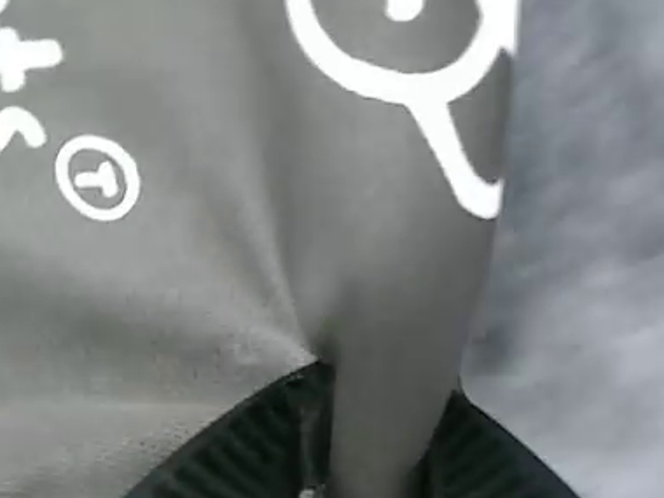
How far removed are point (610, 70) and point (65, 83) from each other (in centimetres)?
8.2

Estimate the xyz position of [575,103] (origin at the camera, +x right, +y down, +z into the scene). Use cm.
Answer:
(3.8, -2.3, 12.1)

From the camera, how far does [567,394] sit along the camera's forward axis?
146 millimetres

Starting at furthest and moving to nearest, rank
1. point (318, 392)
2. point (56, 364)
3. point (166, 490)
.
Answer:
point (56, 364) → point (318, 392) → point (166, 490)

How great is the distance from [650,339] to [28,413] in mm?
115

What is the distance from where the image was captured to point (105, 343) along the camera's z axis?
14.3cm

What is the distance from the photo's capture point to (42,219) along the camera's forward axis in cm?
13.3

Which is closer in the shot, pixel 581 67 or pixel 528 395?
pixel 581 67

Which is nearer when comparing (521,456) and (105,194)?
(521,456)

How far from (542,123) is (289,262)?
0.05 metres

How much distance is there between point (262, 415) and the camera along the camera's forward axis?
0.385 ft

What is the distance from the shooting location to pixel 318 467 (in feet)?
0.39

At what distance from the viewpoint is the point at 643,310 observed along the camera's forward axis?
13.6cm

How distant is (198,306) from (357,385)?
3.0 cm

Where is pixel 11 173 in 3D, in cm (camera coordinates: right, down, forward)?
(-5.0, -1.2, 13.0)

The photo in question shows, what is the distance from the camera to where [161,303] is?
0.449 feet

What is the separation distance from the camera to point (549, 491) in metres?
0.10

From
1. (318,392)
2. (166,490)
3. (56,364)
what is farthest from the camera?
(56,364)

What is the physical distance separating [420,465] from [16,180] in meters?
0.08

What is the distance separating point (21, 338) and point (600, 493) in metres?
0.11

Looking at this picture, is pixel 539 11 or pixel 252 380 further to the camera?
pixel 252 380

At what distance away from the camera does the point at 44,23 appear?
0.390 ft

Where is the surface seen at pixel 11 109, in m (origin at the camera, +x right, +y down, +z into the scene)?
(-0.048, -0.021, 0.126)
